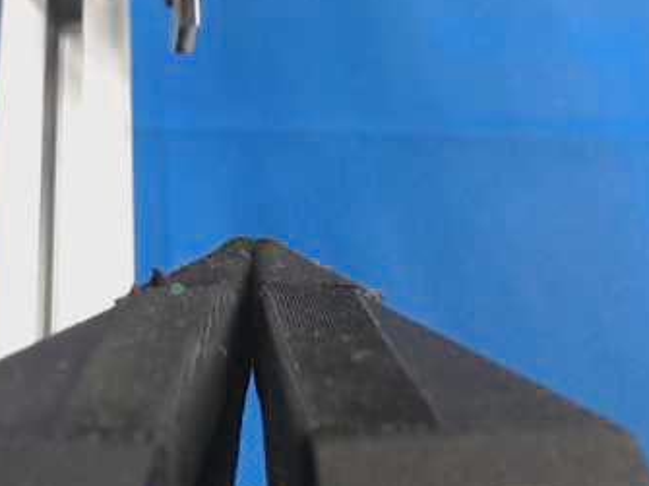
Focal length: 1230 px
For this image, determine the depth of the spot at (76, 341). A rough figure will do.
100 mm

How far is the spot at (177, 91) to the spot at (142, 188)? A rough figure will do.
33 mm

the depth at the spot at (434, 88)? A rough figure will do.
326 mm

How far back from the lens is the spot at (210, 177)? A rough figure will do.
292 mm

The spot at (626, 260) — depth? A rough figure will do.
303 mm

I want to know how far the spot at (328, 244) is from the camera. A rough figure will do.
287 mm

